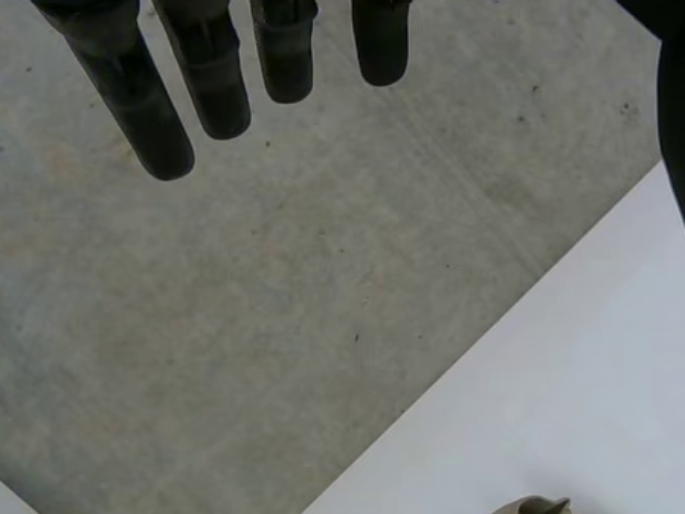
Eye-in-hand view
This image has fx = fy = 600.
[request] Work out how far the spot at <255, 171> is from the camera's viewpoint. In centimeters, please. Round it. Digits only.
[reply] 65
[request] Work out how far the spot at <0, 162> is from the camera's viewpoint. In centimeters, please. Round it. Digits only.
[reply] 63
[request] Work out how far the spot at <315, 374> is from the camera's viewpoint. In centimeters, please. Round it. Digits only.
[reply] 66
